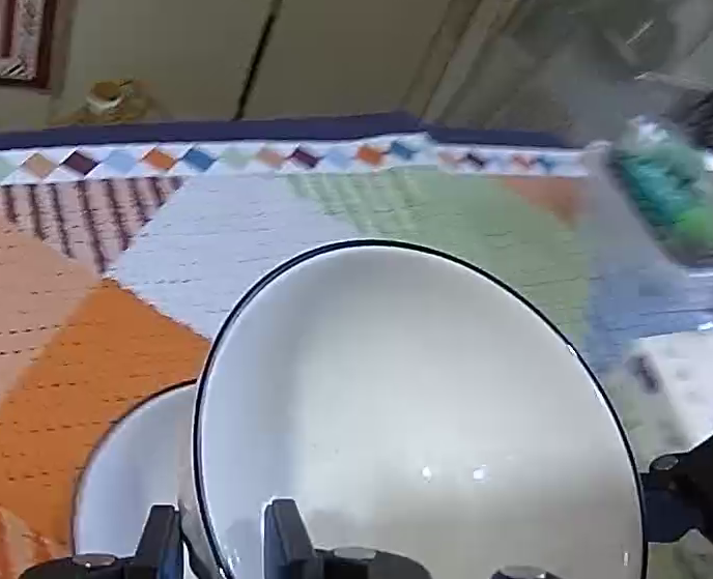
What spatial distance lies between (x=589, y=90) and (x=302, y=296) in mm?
990

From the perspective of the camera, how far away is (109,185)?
398 mm

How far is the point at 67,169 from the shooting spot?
15.60 inches

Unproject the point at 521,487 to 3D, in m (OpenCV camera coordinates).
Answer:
(0.044, 0.050, 0.194)

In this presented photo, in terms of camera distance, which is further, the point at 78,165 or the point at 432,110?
the point at 432,110

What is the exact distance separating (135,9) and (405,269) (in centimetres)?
107.1

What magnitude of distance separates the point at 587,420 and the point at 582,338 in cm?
27.1

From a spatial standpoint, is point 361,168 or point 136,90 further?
point 136,90

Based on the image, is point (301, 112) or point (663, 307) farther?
point (301, 112)

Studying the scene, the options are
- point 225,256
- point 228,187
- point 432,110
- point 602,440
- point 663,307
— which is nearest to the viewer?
point 602,440

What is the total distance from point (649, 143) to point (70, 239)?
345 mm

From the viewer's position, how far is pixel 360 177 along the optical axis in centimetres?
47.4

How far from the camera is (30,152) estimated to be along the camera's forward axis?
1.290ft

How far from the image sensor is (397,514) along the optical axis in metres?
0.182

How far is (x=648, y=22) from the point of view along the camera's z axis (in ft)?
3.027

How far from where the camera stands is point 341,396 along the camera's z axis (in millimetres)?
176

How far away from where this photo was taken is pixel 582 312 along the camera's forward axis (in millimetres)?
469

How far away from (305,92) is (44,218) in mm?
1067

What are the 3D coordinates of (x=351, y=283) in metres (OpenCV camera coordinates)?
(-0.001, -0.001, 0.176)

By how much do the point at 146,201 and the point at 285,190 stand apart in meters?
0.083

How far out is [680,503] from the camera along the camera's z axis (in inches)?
7.37

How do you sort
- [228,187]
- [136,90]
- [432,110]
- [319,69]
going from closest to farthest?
[228,187], [136,90], [319,69], [432,110]

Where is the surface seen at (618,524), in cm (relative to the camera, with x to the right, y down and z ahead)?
(6.7, 5.6, 17.9)
